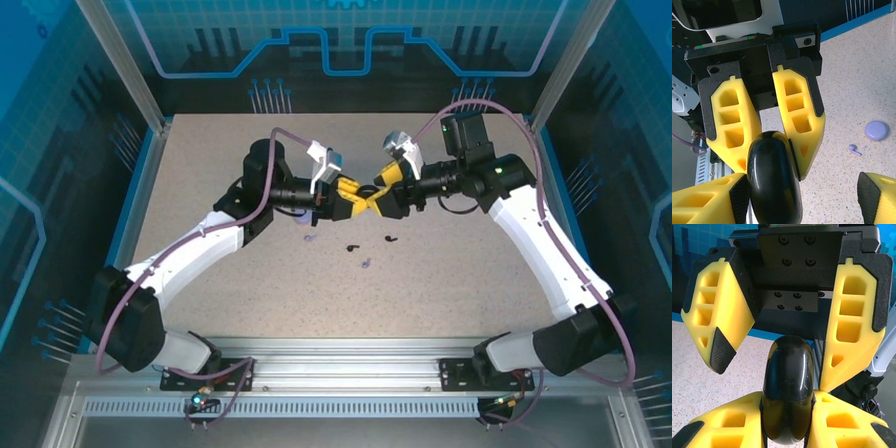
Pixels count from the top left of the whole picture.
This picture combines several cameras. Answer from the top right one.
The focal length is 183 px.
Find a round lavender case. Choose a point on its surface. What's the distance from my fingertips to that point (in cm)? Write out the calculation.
Where the fingertips would meet: at (803, 181), depth ≈ 9.3 cm
Round lavender case: at (877, 130), depth ≈ 41.3 cm
Ahead = object depth - fingertip depth = 41.3 - 9.3 = 32.0 cm
Right of the fingertips ≈ 17.1 cm
Down from the fingertips ≈ 0.3 cm
Total distance = sqrt(ahead^2 + right^2 + down^2) = sqrt(32.0^2 + 17.1^2 + 0.3^2) = 36.3 cm
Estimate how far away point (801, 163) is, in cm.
10.0
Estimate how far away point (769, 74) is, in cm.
13.6
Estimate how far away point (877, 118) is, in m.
0.453
